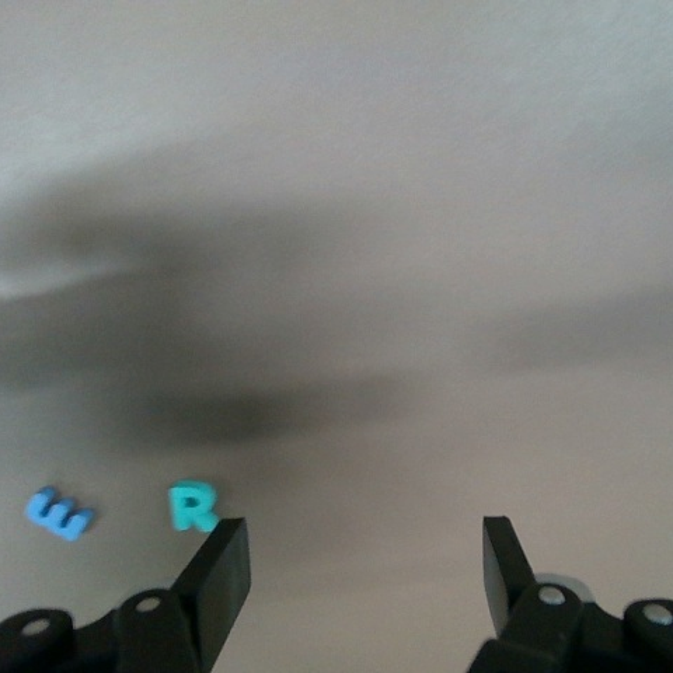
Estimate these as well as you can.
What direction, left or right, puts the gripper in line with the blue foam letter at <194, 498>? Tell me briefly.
That's left.

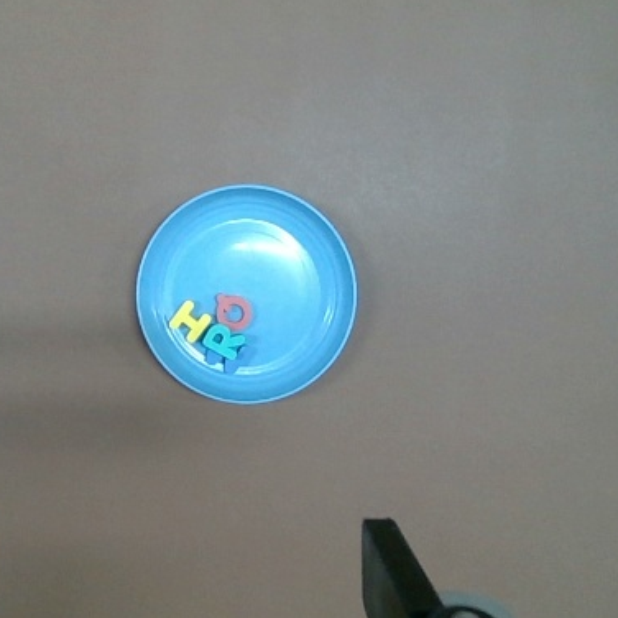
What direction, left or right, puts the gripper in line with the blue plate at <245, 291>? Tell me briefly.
That's right.

